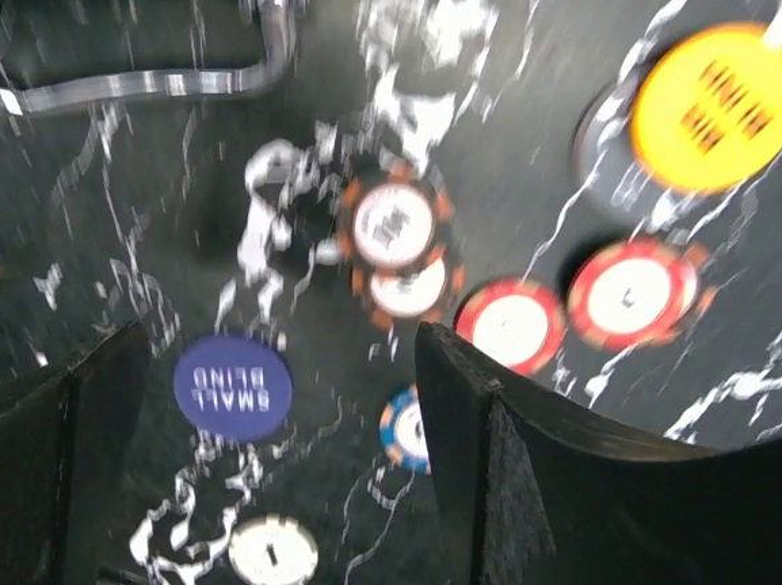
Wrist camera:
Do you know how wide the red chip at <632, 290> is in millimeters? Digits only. 41
